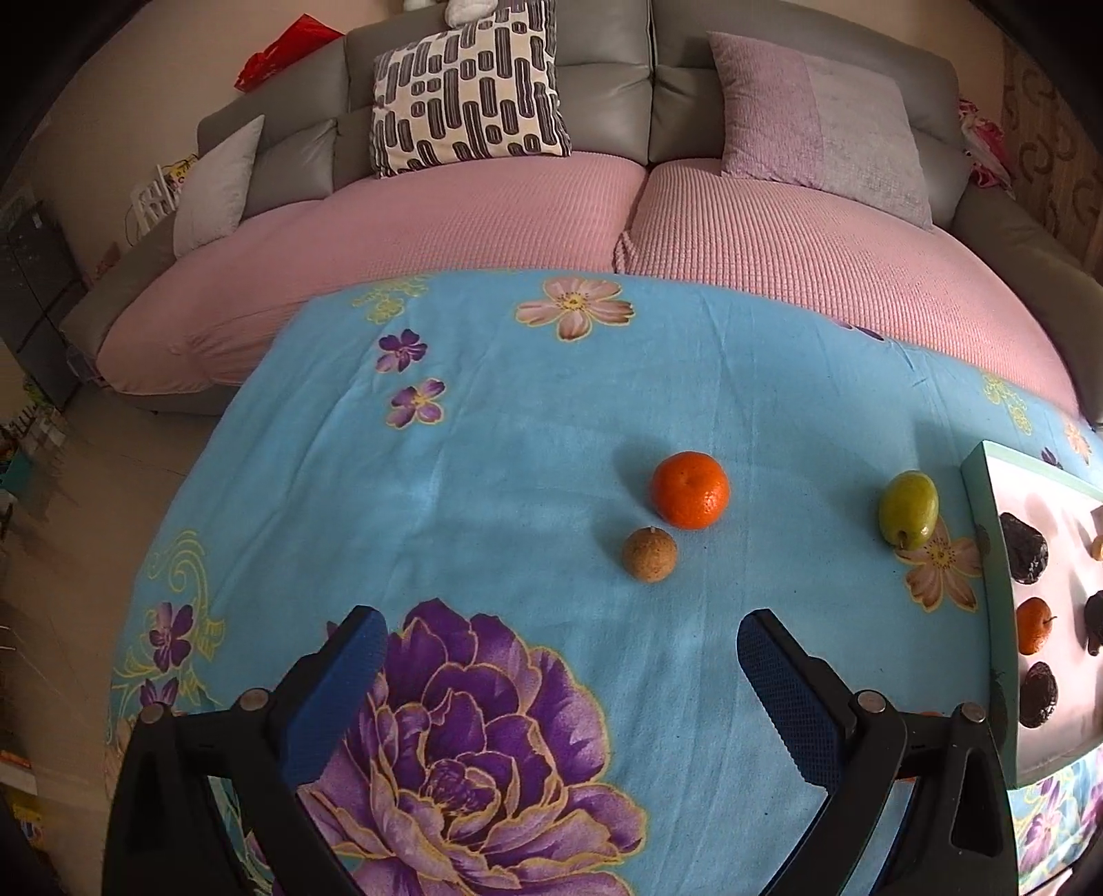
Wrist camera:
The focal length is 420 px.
At a 1 centimetre opening, is the small brown fruit at pixel x=650, y=553 too wide for the gripper fingers? Answer: yes
Horizontally in the image, is the small brown fruit at pixel x=650, y=553 on the left or the right of the green fruit at pixel x=908, y=509? Answer: left
which direction does the green fruit at pixel x=908, y=509 need to be dragged to reach the blue flowered cloth at pixel x=483, y=483, right or left? Answer: left
